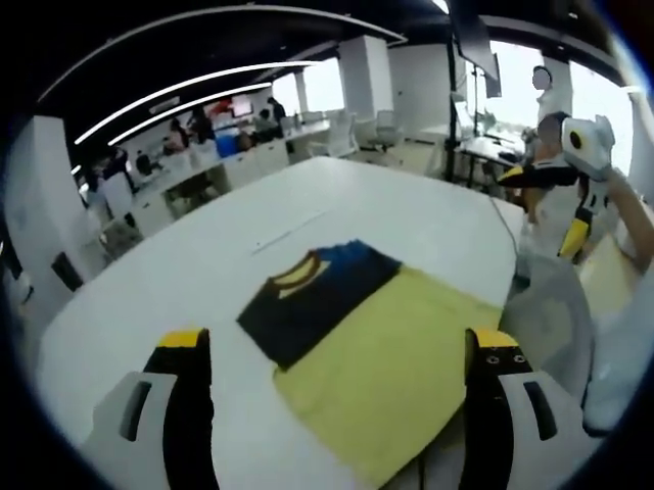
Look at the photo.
The spot at (340,181) and the folded dark garment at (312,298) differ in depth, and the closer of them is the folded dark garment at (312,298).
The vector from the folded dark garment at (312,298) to the yellow template at (393,365) has a length of 0.20 m.
From the lens, the white table at (194,276) is about 0.51 m away.
Comparing how far the yellow template at (393,365) and the spot at (332,98) are from the camera, the nearer is the yellow template at (393,365).
Judging by eye, the spot at (232,146) is 2.11 m from the camera.
